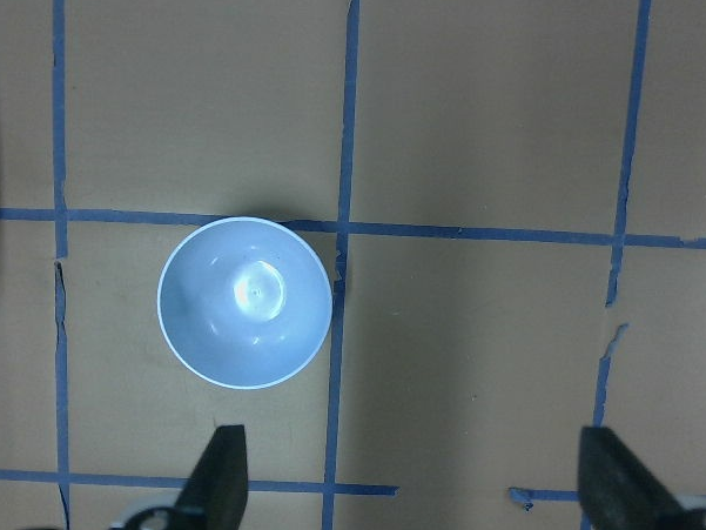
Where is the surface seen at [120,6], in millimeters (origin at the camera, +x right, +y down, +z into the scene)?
(-190, -212, 442)

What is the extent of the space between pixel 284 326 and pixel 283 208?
0.10 metres

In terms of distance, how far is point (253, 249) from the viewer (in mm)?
457

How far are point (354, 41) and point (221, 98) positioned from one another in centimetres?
12.0

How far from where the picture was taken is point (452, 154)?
464 millimetres

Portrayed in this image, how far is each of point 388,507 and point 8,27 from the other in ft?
1.73

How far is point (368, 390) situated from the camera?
49.0cm

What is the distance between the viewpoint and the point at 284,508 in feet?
1.65

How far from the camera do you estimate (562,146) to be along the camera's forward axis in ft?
1.52

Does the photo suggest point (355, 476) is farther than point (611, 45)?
Yes

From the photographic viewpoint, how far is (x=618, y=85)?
45.9 centimetres

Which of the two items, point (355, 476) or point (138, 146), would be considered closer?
point (138, 146)

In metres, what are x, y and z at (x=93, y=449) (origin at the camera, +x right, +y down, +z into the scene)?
(-0.235, 0.167, 0.492)

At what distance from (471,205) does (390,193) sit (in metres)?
0.07

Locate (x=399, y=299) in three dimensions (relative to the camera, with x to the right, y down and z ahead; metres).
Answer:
(0.041, 0.030, 0.480)

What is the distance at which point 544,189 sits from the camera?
46.9 cm

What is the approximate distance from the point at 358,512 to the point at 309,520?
4.6 centimetres

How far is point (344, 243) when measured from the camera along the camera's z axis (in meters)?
0.47

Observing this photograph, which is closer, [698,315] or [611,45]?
[611,45]

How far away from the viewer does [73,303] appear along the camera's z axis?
474 millimetres

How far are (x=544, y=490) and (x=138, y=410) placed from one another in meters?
0.38
